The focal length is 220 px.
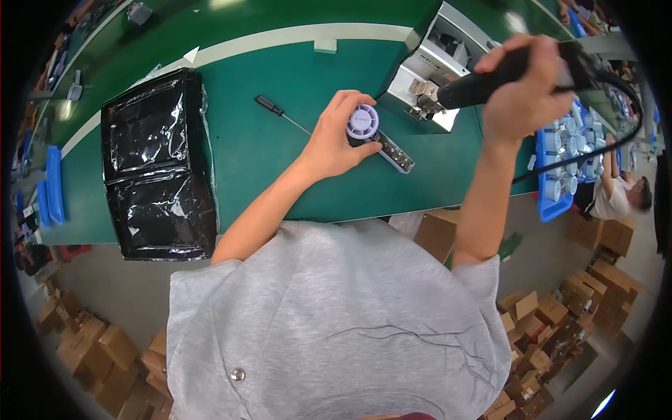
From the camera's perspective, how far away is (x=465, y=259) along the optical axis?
305 millimetres

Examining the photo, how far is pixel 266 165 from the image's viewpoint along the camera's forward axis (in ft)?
1.188

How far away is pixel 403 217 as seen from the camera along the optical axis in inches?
46.98

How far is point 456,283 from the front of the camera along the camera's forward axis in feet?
0.881

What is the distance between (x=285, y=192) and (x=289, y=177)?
22 millimetres

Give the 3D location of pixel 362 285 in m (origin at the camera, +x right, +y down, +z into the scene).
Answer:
(0.027, 0.104, 0.264)

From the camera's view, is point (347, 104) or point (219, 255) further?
point (219, 255)

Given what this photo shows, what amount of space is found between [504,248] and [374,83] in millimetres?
1854

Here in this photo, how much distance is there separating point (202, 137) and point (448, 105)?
391 mm

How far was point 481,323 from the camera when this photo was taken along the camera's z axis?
20.6cm

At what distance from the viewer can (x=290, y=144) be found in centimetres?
35.7

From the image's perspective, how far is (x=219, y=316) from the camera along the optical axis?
0.182m

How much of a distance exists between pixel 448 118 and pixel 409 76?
9.2 centimetres

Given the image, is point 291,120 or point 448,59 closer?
point 448,59

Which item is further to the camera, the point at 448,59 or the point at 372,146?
the point at 372,146

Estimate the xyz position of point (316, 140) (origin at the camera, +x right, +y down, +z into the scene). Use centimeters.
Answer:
(-3.4, -8.8, 28.8)

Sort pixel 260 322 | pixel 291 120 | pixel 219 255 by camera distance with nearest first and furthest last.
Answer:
1. pixel 260 322
2. pixel 219 255
3. pixel 291 120

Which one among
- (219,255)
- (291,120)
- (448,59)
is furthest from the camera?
(291,120)

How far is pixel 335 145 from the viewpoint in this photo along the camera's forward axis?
0.287 meters

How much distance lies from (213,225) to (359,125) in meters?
0.324

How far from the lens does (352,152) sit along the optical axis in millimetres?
298

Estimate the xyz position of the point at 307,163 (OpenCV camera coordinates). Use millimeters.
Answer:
(-47, -57, 290)

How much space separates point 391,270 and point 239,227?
0.821 feet
